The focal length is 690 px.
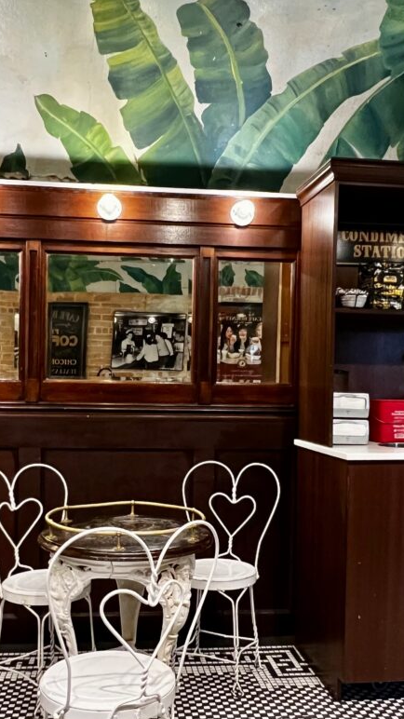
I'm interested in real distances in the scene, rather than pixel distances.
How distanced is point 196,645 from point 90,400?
4.71ft

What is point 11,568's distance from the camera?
3.64 m

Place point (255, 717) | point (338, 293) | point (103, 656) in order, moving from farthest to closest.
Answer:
point (338, 293) → point (255, 717) → point (103, 656)

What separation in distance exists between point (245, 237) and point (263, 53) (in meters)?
1.01

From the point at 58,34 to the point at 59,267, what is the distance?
1.21m

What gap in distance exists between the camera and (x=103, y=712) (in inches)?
74.7

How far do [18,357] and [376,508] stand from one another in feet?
6.62

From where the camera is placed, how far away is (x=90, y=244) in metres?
3.77

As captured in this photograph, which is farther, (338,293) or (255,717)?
(338,293)

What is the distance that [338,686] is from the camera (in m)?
3.11

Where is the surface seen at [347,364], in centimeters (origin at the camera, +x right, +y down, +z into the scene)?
(82, 3, 390)

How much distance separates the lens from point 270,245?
3.88m

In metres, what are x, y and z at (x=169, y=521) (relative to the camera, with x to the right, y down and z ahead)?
(-0.14, 0.70, 2.93)

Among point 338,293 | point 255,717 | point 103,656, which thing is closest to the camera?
point 103,656

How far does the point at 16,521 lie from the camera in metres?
3.63

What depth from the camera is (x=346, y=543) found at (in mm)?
3120

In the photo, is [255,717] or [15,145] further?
[15,145]

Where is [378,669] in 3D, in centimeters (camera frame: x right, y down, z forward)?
(82, 144, 311)

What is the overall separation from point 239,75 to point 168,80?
40 centimetres

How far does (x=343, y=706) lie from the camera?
3079mm

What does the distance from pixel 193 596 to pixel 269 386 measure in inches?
48.5

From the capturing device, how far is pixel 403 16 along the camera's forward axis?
395 cm
